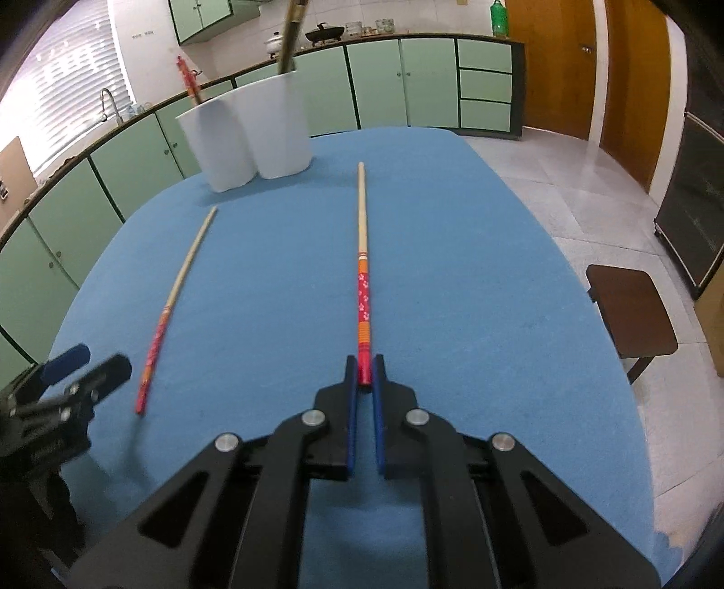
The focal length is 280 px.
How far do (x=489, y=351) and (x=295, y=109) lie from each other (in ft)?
0.975

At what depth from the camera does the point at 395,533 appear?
3.19 inches

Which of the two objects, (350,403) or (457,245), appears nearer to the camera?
(350,403)

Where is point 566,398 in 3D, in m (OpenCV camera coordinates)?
(0.099, 0.050, 0.103)

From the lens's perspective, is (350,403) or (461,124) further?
(461,124)

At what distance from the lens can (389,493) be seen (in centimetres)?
9.4

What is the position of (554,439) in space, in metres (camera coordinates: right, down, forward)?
(0.087, 0.065, 0.092)

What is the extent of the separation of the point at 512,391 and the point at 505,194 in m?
0.184

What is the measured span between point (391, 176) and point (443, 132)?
17.4 centimetres

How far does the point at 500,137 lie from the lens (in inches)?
62.73

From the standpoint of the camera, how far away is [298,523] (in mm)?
44

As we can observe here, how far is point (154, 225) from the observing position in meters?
0.302

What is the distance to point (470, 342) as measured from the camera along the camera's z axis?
13.4 cm

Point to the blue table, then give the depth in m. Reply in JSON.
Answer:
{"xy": [475, 281], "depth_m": 0.159}

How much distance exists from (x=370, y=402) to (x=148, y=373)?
154 millimetres

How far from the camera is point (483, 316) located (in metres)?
0.142

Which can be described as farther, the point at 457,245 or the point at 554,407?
the point at 457,245

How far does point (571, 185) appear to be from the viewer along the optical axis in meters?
1.136
